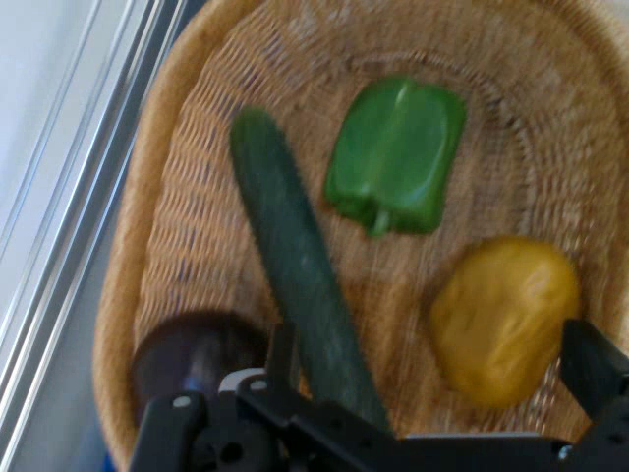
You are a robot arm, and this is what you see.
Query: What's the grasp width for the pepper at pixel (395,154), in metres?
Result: 0.060m.
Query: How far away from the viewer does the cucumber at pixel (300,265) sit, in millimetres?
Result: 321mm.
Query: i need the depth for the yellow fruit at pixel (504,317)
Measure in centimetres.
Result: 28.6cm.
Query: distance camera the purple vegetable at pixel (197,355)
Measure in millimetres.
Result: 308mm.
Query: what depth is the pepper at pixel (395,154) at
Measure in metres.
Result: 0.300m.
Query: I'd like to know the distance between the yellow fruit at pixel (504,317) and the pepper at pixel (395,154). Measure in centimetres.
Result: 9.5cm.
